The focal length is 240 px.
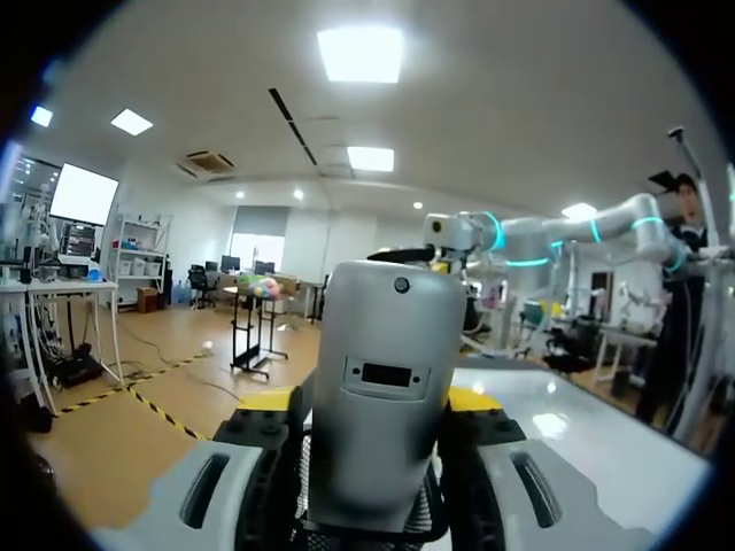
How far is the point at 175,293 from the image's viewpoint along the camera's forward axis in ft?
12.201

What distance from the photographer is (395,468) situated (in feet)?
0.223

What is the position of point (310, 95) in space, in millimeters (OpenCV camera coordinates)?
(-602, -1812, 1765)

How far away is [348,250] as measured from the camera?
4763mm

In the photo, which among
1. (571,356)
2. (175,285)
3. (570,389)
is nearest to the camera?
(570,389)

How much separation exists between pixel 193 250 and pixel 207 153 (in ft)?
7.774

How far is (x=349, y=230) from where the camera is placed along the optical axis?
4791 mm

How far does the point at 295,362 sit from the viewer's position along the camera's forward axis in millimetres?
2525

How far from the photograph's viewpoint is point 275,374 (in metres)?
2.063

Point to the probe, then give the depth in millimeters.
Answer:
(384,389), 68 millimeters

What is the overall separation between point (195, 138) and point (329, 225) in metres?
3.122

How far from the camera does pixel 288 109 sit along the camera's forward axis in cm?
196.0

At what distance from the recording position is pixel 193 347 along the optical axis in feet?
6.895

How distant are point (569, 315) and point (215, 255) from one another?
7.931 metres

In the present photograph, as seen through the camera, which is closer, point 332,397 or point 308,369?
point 332,397

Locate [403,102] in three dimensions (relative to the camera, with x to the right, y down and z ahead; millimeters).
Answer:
(287, -1722, 1827)

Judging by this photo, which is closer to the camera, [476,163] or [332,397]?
[332,397]

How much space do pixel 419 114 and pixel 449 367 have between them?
2.605m
